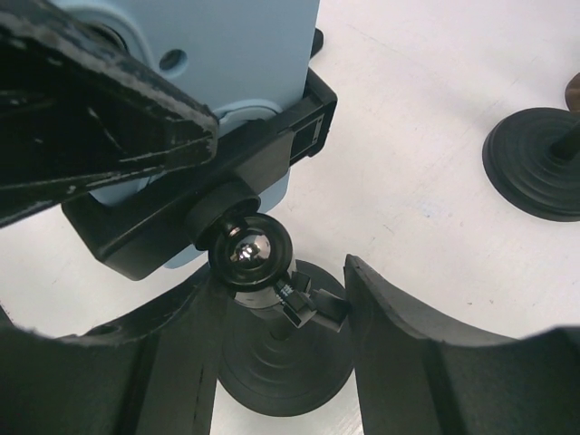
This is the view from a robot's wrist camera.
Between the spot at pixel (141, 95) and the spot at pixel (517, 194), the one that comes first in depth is the spot at pixel (141, 95).
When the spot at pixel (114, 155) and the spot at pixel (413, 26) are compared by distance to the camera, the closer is the spot at pixel (114, 155).
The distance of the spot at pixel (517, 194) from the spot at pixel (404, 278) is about 123 mm.
